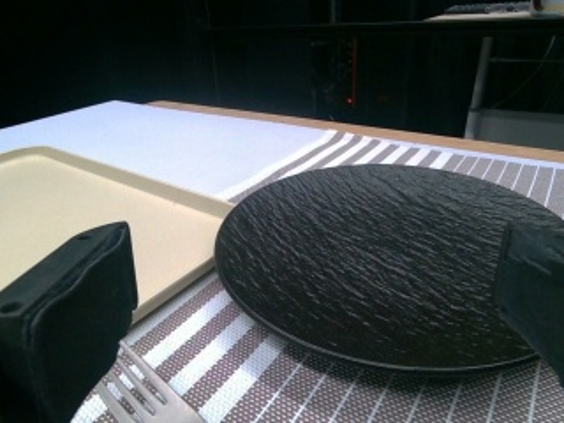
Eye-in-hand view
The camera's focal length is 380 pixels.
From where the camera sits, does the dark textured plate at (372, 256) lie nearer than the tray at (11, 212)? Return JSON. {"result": true}
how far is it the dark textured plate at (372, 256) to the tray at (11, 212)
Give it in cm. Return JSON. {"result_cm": 31.3}
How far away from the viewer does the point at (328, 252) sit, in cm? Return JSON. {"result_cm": 24.2}
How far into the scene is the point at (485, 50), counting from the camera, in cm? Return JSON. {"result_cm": 145.3}
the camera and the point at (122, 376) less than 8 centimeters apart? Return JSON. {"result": false}
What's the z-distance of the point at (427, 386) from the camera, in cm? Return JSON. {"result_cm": 16.6}
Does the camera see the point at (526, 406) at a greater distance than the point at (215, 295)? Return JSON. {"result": false}
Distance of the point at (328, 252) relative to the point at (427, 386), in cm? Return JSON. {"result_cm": 9.7}
